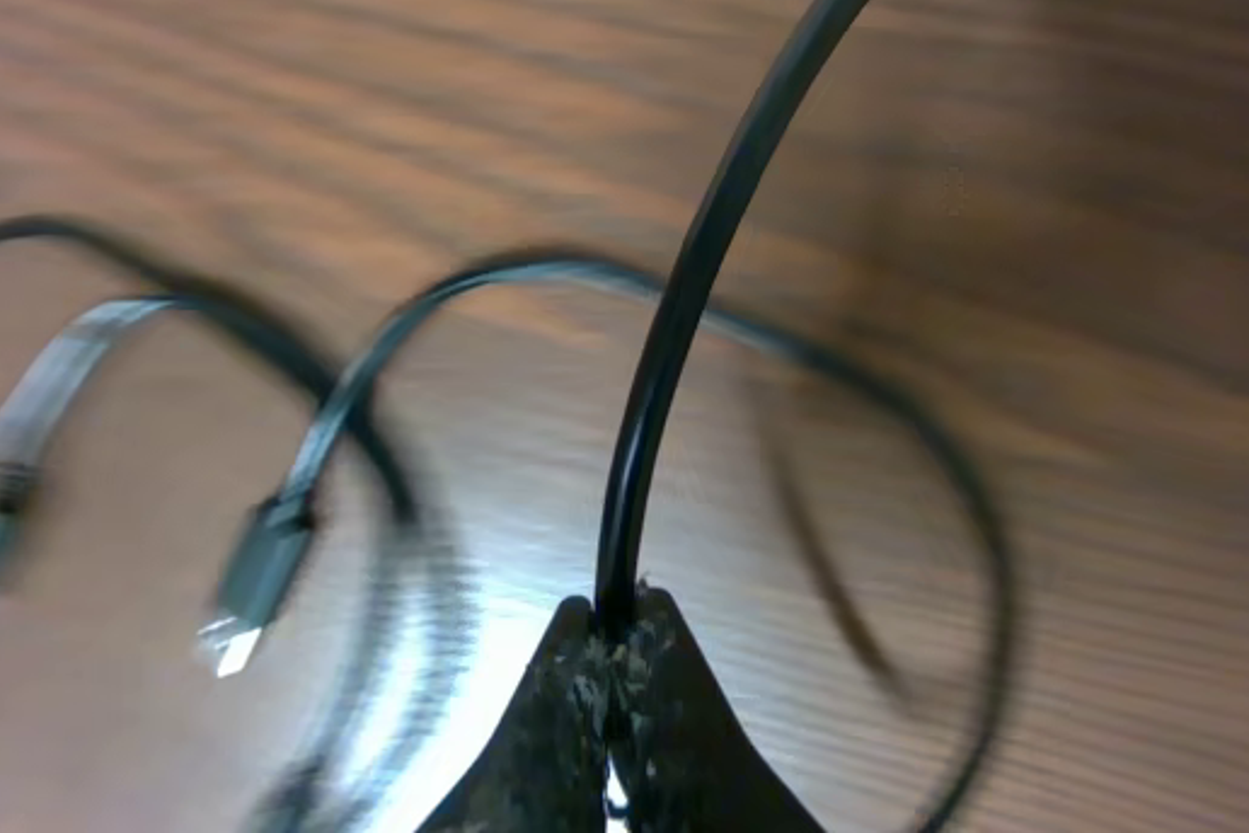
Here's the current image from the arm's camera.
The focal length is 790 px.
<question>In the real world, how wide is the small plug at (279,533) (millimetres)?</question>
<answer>16 mm</answer>
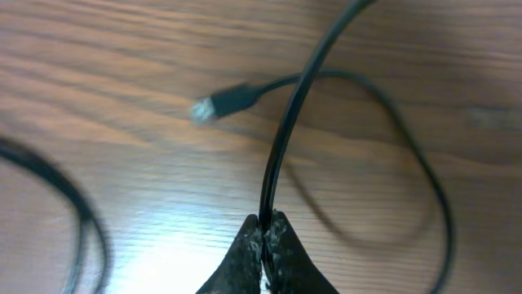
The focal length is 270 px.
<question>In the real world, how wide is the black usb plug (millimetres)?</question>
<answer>16 mm</answer>
